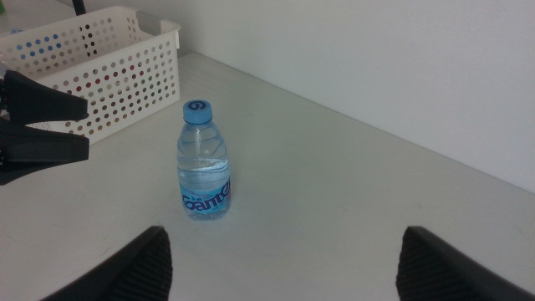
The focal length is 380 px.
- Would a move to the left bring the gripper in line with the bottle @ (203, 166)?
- Yes
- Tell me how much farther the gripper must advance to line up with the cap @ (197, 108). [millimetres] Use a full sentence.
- Moving straight along its axis, the tool tip reaches the level of the cap @ (197, 108) after 305 millimetres.
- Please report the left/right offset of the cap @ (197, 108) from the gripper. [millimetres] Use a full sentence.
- Measured left/right from the fingertips, the cap @ (197, 108) sits 83 millimetres to the left.
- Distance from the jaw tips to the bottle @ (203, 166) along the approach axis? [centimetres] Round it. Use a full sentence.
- The approach depth from the fingertips to the bottle @ (203, 166) is about 30 centimetres.
